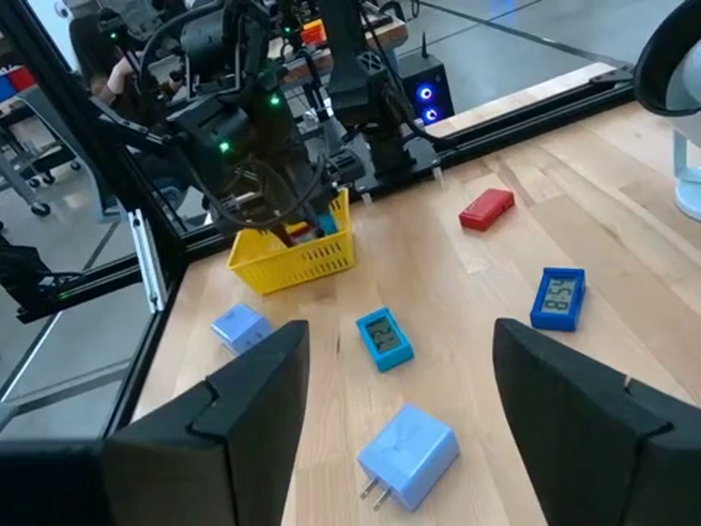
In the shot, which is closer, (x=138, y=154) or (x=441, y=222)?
(x=441, y=222)

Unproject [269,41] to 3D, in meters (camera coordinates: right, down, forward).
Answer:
(-0.073, -0.202, 0.430)

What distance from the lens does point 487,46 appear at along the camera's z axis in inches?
163.09

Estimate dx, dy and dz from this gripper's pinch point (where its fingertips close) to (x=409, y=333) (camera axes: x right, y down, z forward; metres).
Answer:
(0.043, 0.048, 0.335)

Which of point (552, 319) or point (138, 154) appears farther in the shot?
point (138, 154)

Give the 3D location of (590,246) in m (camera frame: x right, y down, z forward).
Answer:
(0.233, -0.016, 0.450)

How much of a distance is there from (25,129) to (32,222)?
1189 millimetres

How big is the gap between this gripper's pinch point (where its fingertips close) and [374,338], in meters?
0.336

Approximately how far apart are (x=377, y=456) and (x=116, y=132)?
54.5 cm

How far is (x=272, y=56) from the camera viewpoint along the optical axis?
1.646ft

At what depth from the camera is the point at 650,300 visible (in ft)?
1.233

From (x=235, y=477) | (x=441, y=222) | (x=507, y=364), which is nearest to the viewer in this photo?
(x=235, y=477)

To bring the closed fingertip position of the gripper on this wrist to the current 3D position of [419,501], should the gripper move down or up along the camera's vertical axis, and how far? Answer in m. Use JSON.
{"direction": "down", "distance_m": 0.140}

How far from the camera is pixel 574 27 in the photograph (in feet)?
12.187

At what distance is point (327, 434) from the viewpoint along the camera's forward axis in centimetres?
38.5

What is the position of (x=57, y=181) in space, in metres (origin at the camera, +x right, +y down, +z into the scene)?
(-3.138, -0.871, 5.121)

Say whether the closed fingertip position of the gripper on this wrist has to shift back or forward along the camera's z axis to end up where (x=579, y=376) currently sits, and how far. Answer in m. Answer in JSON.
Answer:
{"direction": "back", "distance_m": 0.034}

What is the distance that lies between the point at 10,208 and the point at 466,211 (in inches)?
220.34

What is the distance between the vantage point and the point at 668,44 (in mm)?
387

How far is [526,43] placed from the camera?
3839mm

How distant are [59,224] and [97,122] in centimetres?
385.2

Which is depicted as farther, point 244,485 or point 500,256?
point 500,256

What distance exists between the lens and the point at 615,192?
0.505m

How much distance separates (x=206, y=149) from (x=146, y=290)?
0.313 m

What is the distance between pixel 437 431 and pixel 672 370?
17.1 cm

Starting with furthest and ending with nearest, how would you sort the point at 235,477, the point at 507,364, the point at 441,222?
1. the point at 441,222
2. the point at 507,364
3. the point at 235,477

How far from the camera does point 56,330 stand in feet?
8.540
